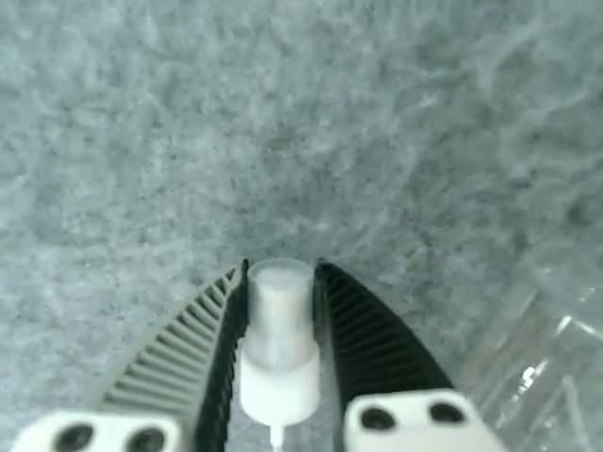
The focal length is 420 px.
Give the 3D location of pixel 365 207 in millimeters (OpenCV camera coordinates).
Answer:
(18, -6, 119)

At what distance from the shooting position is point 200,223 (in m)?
0.120

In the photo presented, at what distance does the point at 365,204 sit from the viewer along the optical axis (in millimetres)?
118

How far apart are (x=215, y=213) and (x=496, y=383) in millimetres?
104

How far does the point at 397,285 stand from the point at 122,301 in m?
0.082

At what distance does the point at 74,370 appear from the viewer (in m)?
0.135

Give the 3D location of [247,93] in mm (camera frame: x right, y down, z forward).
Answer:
(-13, -35, 108)

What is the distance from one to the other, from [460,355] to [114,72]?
127 mm

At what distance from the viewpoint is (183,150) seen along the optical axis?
4.44 inches

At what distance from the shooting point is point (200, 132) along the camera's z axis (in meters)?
0.111

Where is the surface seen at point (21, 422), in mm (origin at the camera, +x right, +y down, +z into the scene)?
(-95, 66, 144)

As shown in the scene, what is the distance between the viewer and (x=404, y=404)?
0.076 metres

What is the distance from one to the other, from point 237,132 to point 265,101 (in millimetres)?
11

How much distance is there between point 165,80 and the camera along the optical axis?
107mm

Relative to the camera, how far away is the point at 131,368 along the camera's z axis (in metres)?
0.089

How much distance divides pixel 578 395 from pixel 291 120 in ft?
0.414

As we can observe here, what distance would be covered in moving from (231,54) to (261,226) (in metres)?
0.045

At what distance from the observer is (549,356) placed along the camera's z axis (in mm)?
133
